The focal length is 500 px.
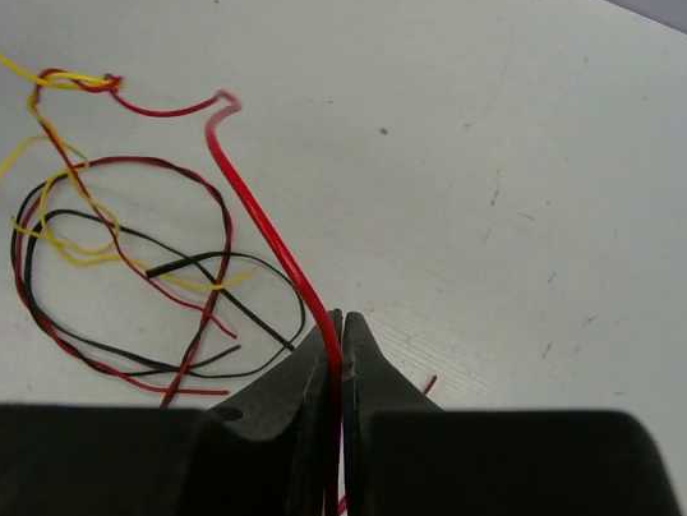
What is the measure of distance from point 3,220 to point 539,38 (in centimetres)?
50.5

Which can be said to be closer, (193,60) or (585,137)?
(585,137)

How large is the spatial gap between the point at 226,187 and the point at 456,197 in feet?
0.648

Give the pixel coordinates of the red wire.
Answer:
[256, 215]

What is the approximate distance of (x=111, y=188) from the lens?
1.448ft

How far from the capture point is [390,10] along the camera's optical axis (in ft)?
1.546

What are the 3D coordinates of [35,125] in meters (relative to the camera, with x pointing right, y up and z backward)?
(-0.277, 0.119, -0.459)

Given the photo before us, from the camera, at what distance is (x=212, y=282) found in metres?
0.414

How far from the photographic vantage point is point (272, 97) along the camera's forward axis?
45.5cm

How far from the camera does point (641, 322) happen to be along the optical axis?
393 mm

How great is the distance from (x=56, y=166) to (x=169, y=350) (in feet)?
0.642

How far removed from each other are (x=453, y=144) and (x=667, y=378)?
0.258 meters

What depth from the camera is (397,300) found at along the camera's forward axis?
407 mm

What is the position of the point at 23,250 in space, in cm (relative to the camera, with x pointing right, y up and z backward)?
(-27.1, 0.6, -43.2)

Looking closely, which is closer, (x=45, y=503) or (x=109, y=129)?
(x=45, y=503)

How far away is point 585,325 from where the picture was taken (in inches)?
15.55

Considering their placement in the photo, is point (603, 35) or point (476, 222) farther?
point (603, 35)

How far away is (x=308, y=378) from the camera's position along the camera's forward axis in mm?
92
